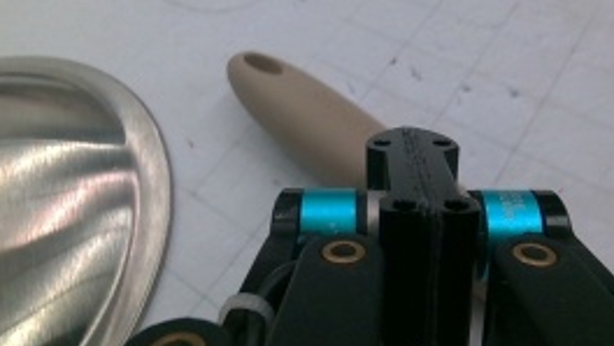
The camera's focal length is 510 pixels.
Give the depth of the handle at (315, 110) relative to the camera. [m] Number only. 0.113
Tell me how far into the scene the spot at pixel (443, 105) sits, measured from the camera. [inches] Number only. 5.8
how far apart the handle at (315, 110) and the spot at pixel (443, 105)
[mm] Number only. 52
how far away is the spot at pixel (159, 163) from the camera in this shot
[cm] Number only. 15.3
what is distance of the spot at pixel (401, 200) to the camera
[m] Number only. 0.072
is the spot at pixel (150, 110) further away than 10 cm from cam Yes
